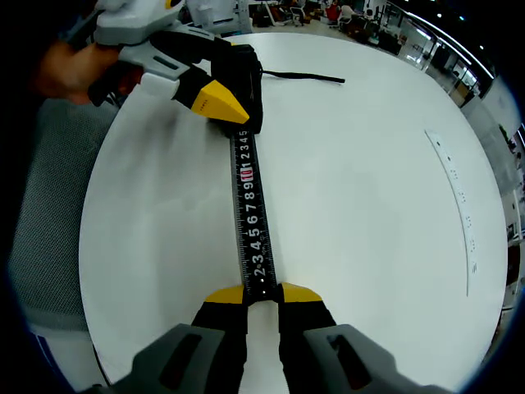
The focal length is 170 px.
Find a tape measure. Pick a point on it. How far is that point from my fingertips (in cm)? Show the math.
Where the fingertips would meet: at (269, 281), depth ≈ 12.5 cm
Tape measure: at (256, 258), depth ≈ 11.2 cm
Ahead = object depth - fingertip depth = 11.2 - 12.5 = -1.3 cm
Right of the fingertips ≈ -0.9 cm
Down from the fingertips ≈ -2.4 cm
Total distance = √(ahead² + right² + down²) = √((-1.3)² + (-0.9)² + (-2.4)²) = 2.9 cm
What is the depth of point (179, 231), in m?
0.143
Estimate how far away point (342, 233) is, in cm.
13.7
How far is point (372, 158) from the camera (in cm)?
16.3
